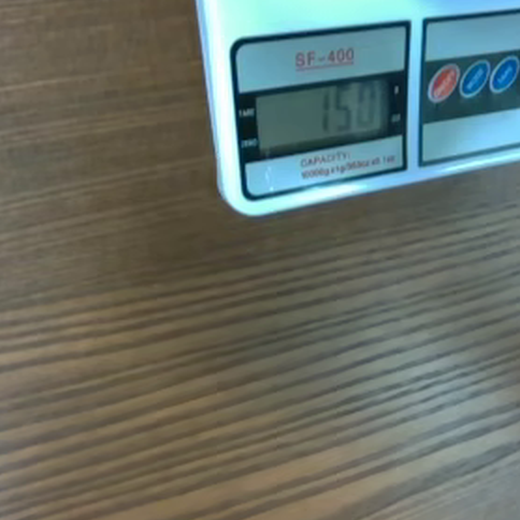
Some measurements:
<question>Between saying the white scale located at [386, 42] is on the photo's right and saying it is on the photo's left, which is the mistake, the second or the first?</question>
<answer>the second</answer>
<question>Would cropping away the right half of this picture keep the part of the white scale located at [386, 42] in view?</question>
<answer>no</answer>
